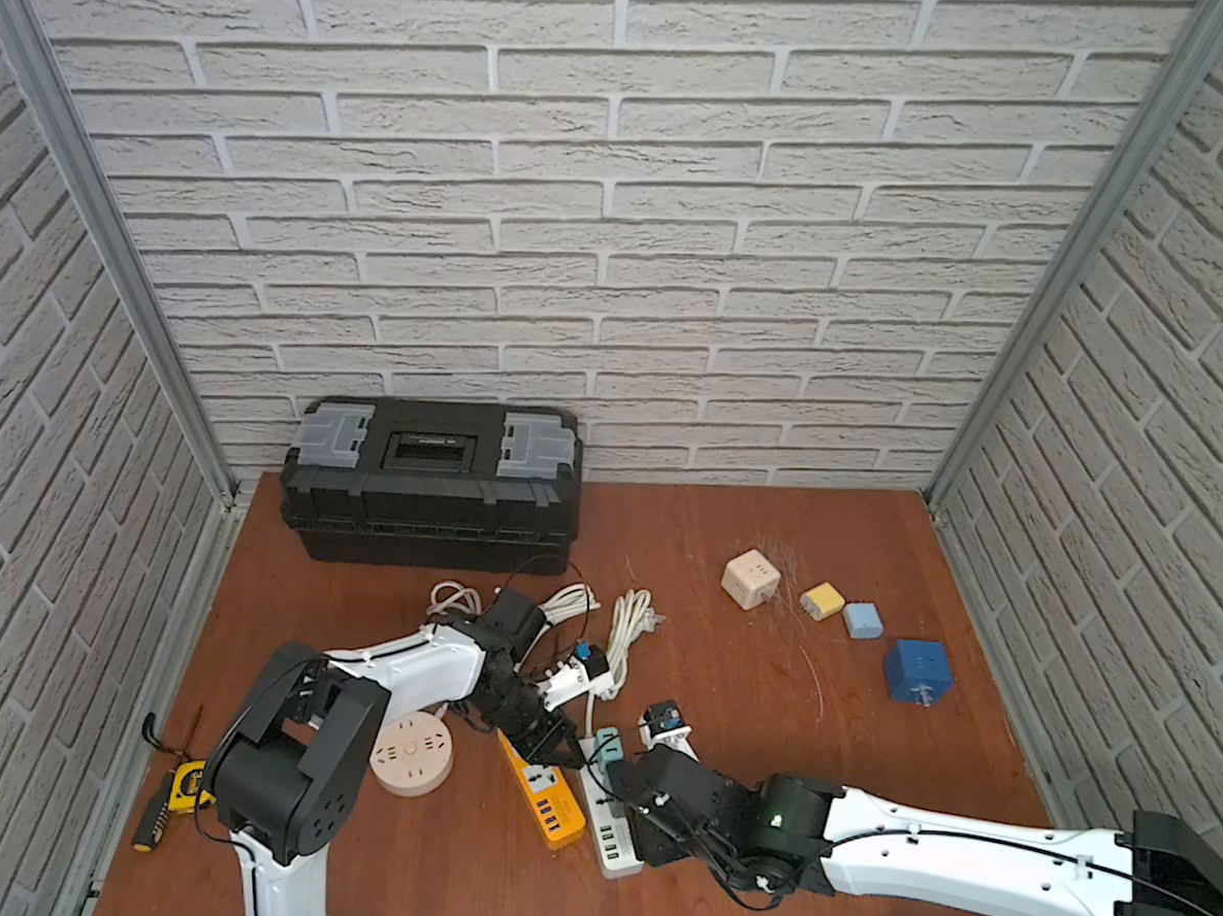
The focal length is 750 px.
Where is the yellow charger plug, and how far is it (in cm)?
(821, 602), 107.3 cm
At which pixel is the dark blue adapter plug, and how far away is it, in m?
(918, 673), 0.963 m
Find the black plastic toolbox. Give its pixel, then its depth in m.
(423, 486), 0.998 m
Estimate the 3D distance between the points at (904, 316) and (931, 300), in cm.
3.7
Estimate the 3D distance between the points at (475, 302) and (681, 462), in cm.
43.4
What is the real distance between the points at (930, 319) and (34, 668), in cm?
119.8
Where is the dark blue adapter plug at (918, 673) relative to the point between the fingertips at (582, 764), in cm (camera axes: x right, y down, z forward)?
43.6, -10.0, 6.9
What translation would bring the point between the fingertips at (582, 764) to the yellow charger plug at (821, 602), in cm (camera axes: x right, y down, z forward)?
35.1, -18.4, 17.9
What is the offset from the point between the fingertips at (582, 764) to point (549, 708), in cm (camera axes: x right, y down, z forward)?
-4.0, -7.9, -5.6
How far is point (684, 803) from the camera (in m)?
0.59
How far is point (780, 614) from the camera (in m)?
1.08
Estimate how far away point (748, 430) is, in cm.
119.1
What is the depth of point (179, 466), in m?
1.14
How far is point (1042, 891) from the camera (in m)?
0.46
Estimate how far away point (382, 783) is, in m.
0.90
